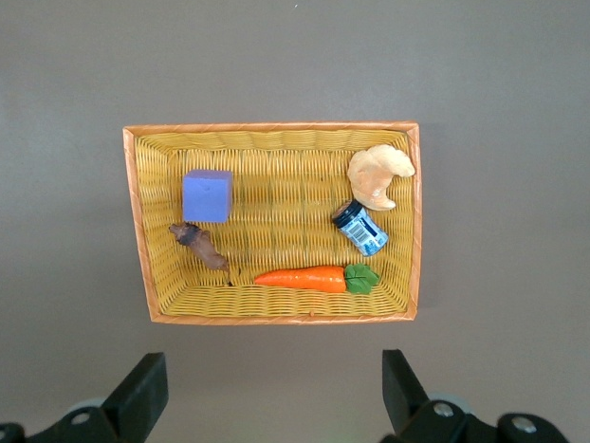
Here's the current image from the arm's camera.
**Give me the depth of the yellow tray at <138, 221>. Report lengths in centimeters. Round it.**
50 cm

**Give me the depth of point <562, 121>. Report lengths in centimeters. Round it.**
53 cm

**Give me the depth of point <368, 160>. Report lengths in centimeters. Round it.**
50 cm

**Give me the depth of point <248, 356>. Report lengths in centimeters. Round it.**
62 cm

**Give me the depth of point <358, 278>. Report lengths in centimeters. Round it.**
55 cm

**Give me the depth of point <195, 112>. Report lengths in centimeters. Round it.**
54 cm

